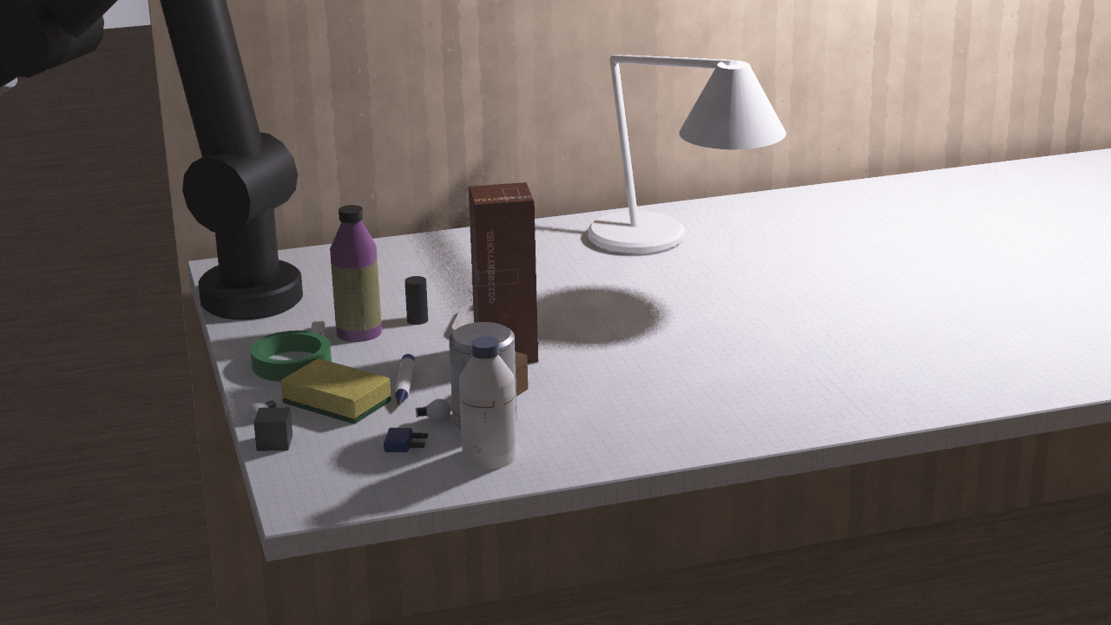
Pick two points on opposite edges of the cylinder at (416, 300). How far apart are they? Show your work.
Actual span: about 6.3 cm
Endpoints: (415, 276), (418, 323)
Apparent span = sqrt((418 - 415)^2 + (323 - 276)^2) = 47 px
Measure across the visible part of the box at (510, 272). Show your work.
Actual span: about 7.6 cm
Endpoints: (472, 274), (536, 272)
Apparent span = sqrt((536 - 472)^2 + (274 - 272)^2) = 64 px
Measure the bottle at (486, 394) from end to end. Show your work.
Actual span: about 14.8 cm
Endpoints: (485, 337), (489, 468)
Apparent span = sqrt((489 - 485)^2 + (468 - 337)^2) = 131 px
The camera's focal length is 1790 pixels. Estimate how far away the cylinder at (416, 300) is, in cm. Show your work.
Distance = focal length * actual span / apparent span = 1790 * 6.3 / 47 = 239.9 cm
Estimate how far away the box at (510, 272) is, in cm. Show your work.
Distance = focal length * actual span / apparent span = 1790 * 7.6 / 64 = 212.6 cm
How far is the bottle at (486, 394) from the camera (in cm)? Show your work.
Distance = focal length * actual span / apparent span = 1790 * 14.8 / 131 = 202.2 cm
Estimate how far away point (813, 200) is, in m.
2.707
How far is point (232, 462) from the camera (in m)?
2.702
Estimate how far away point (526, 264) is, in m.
2.148
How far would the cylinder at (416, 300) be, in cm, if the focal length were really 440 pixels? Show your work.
Distance = focal length * actual span / apparent span = 440 * 6.3 / 47 = 59.0 cm
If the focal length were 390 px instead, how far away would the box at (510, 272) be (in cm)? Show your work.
Distance = focal length * actual span / apparent span = 390 * 7.6 / 64 = 46.3 cm
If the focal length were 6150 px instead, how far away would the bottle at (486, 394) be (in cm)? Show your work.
Distance = focal length * actual span / apparent span = 6150 * 14.8 / 131 = 694.8 cm
